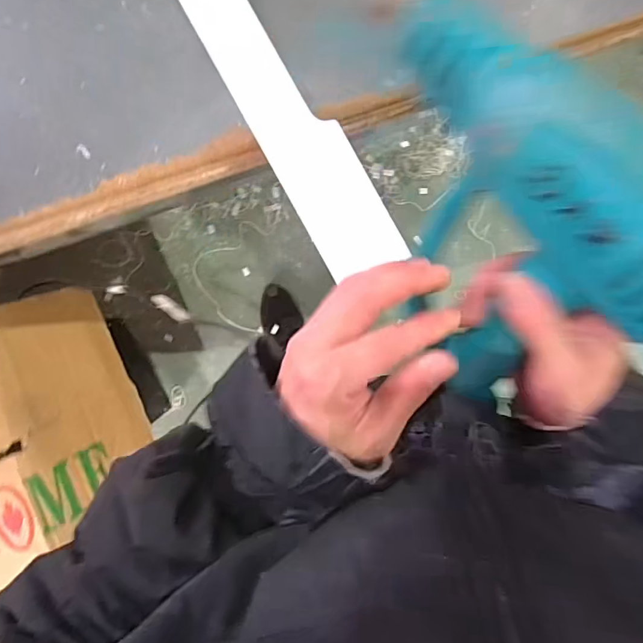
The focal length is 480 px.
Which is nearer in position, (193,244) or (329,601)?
(329,601)

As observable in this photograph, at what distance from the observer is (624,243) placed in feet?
0.694

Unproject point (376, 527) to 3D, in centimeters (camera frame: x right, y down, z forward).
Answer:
(2.6, 9.4, 23.8)

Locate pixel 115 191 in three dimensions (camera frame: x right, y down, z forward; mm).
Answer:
(-220, -144, 498)

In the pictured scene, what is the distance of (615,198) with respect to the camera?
0.692 feet

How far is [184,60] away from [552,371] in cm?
45.2

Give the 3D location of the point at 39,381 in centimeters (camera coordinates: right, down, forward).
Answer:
(-43.2, 8.3, 75.5)

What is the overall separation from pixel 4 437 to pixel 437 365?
73.8cm

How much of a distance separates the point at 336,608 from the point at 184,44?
0.504 meters

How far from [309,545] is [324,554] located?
12 mm

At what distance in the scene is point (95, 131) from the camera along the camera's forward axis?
489 mm

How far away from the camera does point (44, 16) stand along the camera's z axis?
1.576 ft

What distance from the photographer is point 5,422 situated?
740 millimetres

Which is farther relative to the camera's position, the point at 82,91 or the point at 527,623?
the point at 82,91

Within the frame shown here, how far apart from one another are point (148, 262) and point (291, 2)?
918 mm

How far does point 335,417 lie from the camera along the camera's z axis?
246 millimetres

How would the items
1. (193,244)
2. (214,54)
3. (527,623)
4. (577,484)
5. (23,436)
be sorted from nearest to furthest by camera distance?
1. (527,623)
2. (577,484)
3. (214,54)
4. (23,436)
5. (193,244)

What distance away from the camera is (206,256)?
48.93 inches

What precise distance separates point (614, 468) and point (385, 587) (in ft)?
0.516

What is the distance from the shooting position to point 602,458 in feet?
0.925

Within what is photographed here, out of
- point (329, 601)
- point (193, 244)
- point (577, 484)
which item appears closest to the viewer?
point (329, 601)

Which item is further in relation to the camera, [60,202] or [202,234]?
[202,234]

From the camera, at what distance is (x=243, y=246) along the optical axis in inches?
49.23
